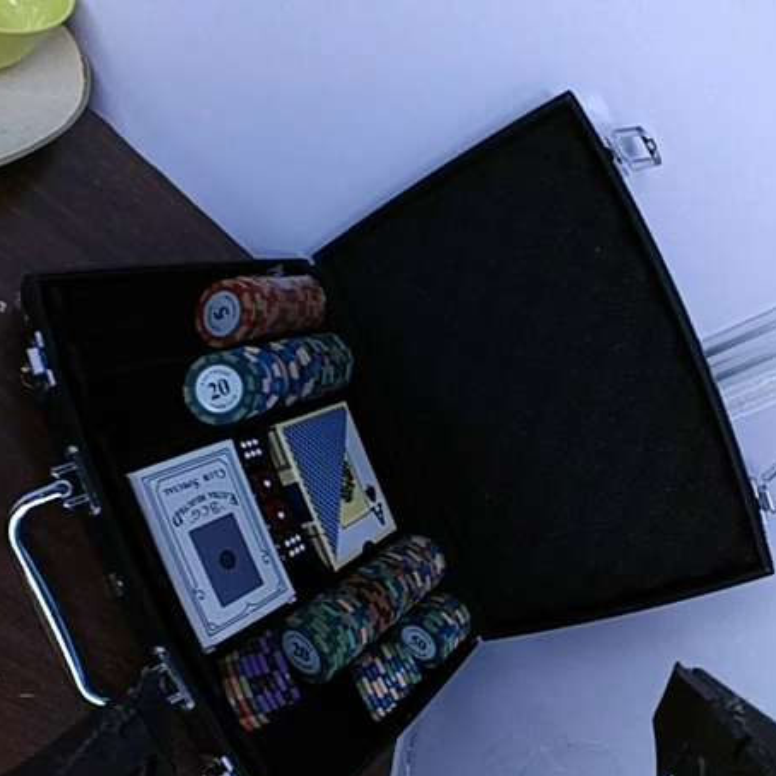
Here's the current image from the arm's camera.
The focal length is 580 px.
Input: The open case at (540, 344) within 13cm of the fingers' ends? Return a boolean.
Output: false
